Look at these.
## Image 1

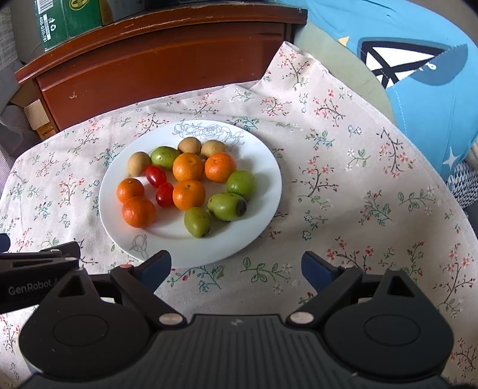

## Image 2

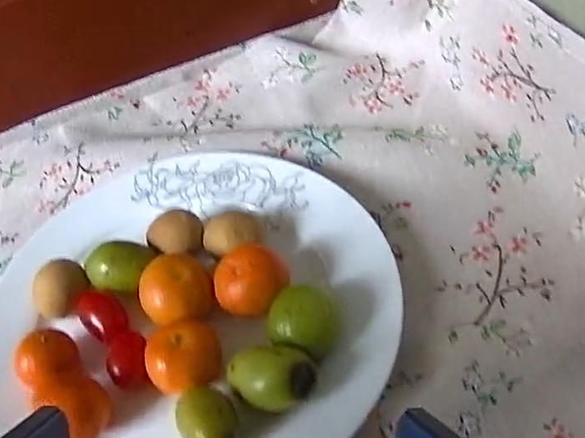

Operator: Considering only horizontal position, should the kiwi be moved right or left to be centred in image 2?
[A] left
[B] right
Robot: [B]
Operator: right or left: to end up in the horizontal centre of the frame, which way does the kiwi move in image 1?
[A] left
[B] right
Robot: [B]
